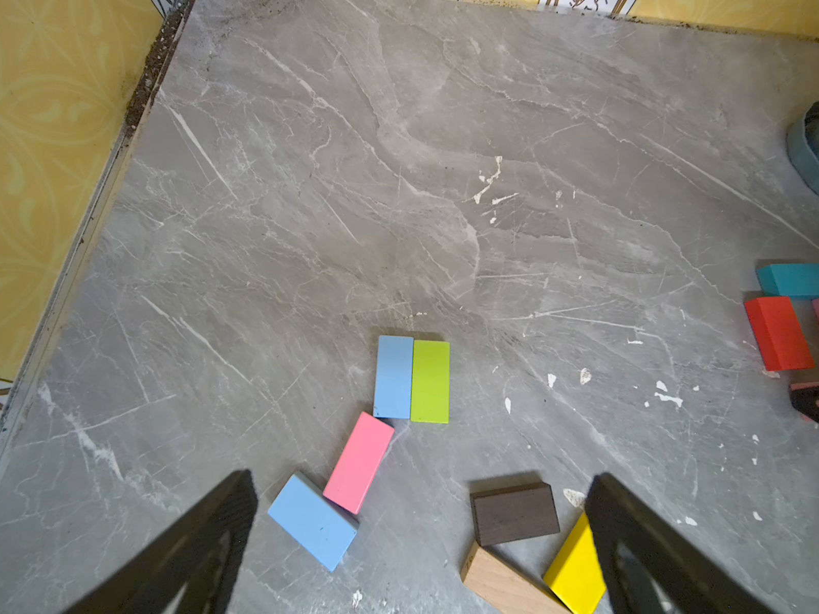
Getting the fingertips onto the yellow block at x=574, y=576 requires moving 110 millimeters right, 182 millimeters down and 68 millimeters forward.
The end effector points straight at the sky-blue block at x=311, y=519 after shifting 73 millimeters left and 153 millimeters down.
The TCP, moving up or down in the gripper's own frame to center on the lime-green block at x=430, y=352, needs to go 77 millimeters down.
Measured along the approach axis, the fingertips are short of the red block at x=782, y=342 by 187 millimeters.
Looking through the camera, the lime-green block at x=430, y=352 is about 281 millimeters away.
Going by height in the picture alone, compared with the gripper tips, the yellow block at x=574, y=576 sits lower.
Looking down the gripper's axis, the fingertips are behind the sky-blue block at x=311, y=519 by 88 millimeters.
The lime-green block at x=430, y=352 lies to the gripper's right.
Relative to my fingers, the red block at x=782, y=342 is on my right.
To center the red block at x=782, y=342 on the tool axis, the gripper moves 320 millimeters right and 80 millimeters down.
